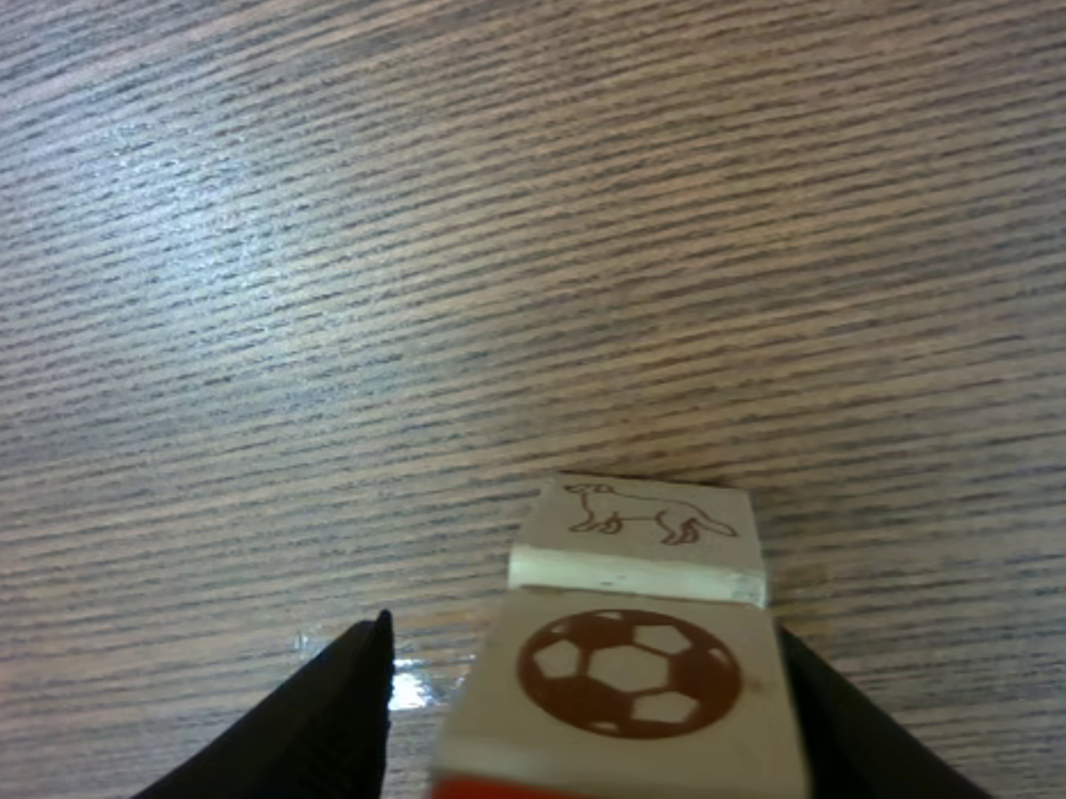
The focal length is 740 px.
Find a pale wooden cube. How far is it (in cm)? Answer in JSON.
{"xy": [647, 537], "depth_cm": 9.4}
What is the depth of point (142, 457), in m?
0.128
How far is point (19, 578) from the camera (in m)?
0.138
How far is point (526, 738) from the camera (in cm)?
6.4
